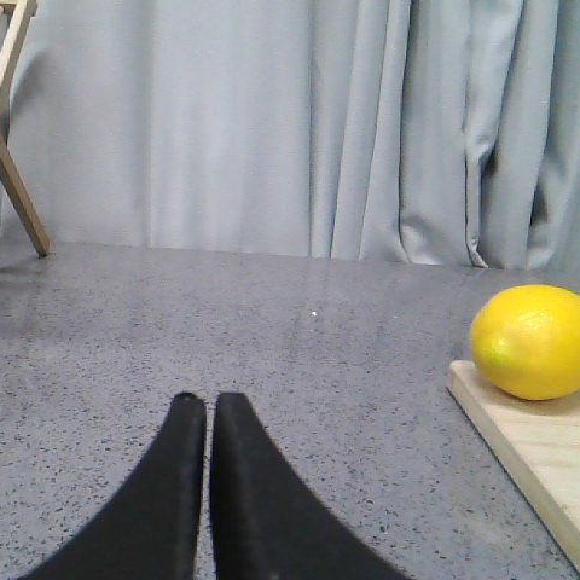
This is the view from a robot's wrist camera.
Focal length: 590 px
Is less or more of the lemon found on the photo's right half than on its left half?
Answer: More
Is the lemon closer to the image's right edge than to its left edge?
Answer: Yes
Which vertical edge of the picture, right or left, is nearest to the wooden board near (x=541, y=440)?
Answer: Right
